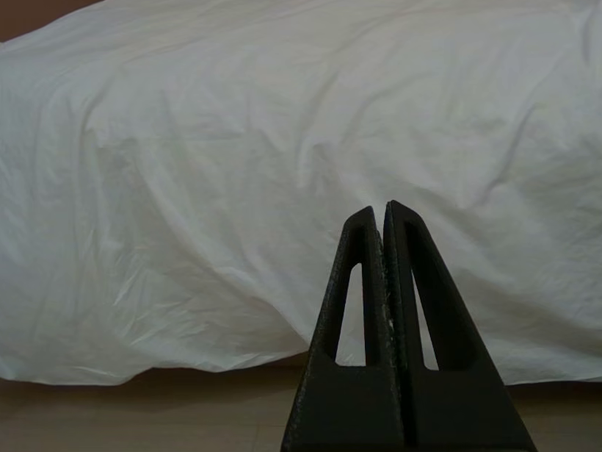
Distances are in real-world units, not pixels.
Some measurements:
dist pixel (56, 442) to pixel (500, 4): 105.5 cm.
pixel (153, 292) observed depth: 68.9 cm.
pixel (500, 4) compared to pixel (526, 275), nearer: Pixel (526, 275).
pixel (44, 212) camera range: 66.1 cm.
